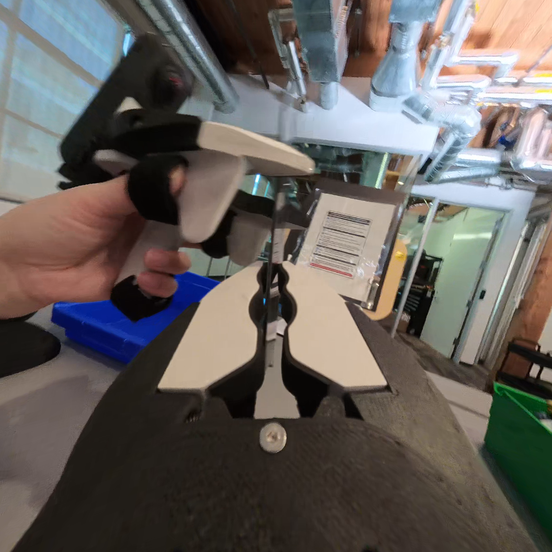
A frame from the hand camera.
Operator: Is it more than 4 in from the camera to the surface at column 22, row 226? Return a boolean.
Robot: True
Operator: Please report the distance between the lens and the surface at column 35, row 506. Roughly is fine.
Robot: 0.17 m
